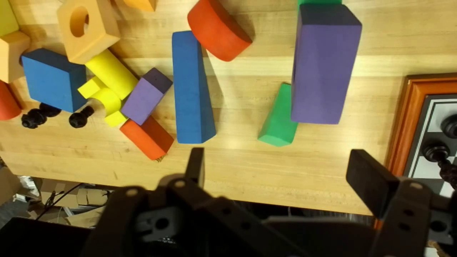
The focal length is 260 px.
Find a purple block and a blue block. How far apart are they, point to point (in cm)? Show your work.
Purple block: at (151, 88), depth ≈ 35.7 cm
Blue block: at (195, 127), depth ≈ 35.3 cm
Difference across the image ≈ 8.0 cm
Depth difference = 35.7 − 35.3 = 0.4 cm
Total distance = √(difference across the image² + depth difference²) = √(8.0² + 0.4²) = 8.0 cm
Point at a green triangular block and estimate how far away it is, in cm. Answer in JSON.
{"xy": [278, 130], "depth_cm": 34.0}
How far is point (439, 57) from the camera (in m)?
0.30
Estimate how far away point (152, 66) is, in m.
0.38
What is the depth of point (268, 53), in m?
0.33
